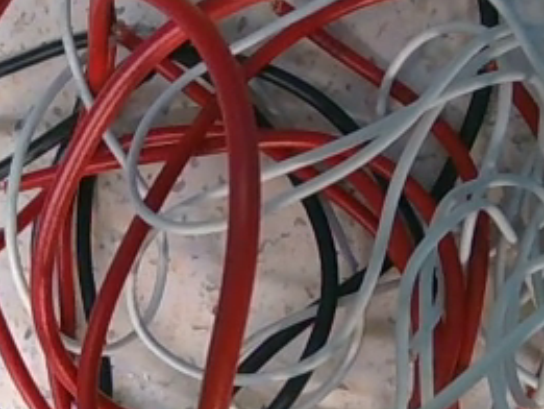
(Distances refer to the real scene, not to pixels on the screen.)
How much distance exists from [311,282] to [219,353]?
0.074m

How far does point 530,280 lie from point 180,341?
71 millimetres

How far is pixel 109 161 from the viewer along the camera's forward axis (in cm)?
16.3

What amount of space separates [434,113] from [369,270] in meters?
0.030

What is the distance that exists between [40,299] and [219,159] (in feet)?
0.148

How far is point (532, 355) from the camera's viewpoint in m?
0.150

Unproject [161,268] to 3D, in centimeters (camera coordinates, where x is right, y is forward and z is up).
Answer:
(-2.3, 17.2, -1.3)

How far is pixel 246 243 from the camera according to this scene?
0.290ft

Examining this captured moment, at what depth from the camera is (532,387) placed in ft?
0.489

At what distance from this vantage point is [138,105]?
0.171m

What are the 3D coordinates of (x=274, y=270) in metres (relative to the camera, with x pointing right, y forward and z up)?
(0.000, 0.165, -0.013)

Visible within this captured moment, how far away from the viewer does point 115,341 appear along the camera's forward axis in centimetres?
17.7

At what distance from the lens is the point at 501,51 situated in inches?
5.75

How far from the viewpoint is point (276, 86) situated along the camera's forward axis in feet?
0.535

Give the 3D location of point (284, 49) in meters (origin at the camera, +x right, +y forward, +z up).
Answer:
(0.002, 0.154, 0.029)

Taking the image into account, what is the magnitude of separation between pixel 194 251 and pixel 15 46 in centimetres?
6.3

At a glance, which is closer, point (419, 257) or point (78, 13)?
point (419, 257)

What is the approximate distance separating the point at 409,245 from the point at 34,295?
0.070m

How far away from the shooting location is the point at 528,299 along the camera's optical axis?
0.488 feet

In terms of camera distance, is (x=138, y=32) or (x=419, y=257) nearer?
(x=419, y=257)
